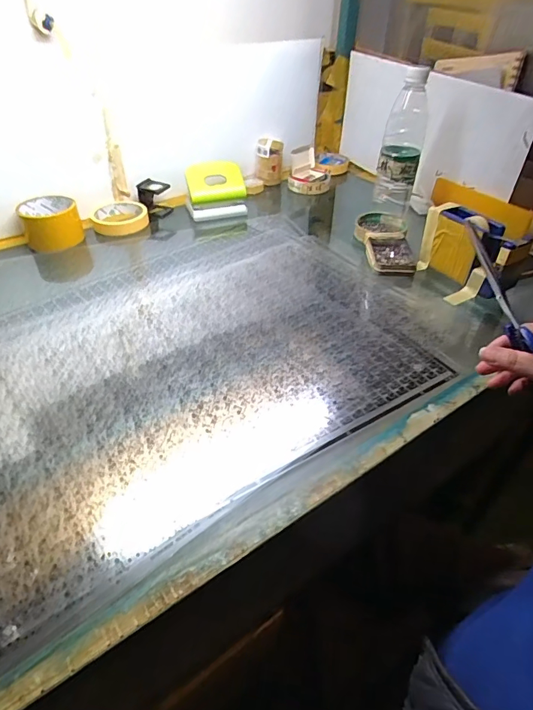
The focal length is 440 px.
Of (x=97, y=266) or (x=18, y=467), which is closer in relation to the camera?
(x=18, y=467)

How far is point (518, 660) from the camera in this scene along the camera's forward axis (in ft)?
0.753

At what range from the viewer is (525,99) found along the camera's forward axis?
65.8 centimetres

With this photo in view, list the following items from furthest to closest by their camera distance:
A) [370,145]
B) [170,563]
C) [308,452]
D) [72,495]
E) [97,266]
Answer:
[370,145] > [97,266] > [308,452] > [72,495] > [170,563]

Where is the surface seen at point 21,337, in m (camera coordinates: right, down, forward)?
(-0.285, -0.020, 0.513)

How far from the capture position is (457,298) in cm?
58.3

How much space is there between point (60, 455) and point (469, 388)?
0.409 meters

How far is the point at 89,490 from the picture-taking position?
364 millimetres

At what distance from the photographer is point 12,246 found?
2.275 feet

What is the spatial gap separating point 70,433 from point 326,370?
26.3 cm

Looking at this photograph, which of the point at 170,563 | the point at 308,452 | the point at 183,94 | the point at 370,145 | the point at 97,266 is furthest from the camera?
the point at 183,94

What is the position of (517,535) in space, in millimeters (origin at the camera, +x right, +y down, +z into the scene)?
(651, 469, 1144)

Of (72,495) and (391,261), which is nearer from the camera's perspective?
(72,495)

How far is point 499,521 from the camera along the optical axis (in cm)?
114.2

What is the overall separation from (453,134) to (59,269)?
0.681m

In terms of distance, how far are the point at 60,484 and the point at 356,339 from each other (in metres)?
0.342

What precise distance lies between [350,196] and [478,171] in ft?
0.977

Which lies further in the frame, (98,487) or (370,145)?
(370,145)

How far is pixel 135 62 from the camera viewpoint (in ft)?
3.944

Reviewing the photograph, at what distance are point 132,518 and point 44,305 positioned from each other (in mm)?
345

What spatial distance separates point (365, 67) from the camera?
0.821 meters

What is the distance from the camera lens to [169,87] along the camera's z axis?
1.225 metres

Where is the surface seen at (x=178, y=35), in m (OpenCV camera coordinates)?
(-0.209, -0.755, 1.041)
